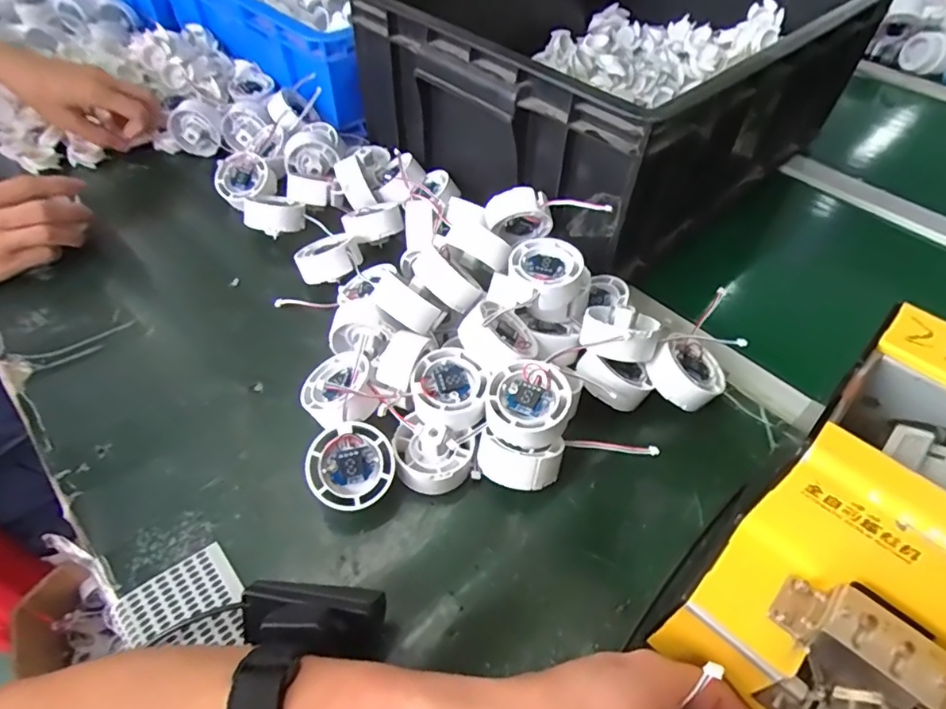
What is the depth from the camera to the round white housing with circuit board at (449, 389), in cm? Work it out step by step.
Opposite edges: (453, 347), (453, 431)
Physical size across the line of sight ~ 5.7 cm
Size in pixels = 431 - 347 = 84 px
Focal length ~ 550 px
Distance = focal length * physical size / size in pixels = 550 * 5.7 / 84 = 37.3 cm
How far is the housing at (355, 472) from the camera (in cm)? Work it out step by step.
Opposite edges: (304, 466), (395, 466)
Physical size across the line of sight ~ 5.9 cm
Size in pixels = 395 - 304 = 91 px
Distance = focal length * physical size / size in pixels = 550 * 5.9 / 91 = 35.7 cm
